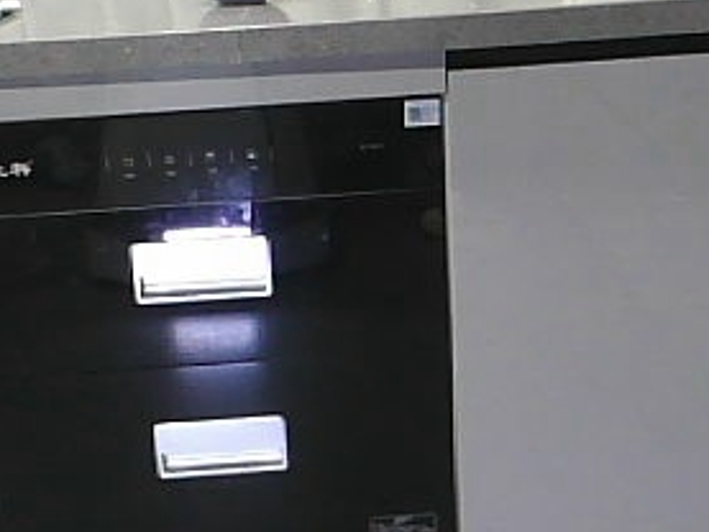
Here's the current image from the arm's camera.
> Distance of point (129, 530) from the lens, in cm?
164.1 cm.
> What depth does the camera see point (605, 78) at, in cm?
144.9 cm.
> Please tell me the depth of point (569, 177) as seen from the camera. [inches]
58.6 in.
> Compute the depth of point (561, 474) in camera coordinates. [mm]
1627 mm.
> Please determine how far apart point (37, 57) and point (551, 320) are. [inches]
26.1 in.
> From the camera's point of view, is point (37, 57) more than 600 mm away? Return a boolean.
True
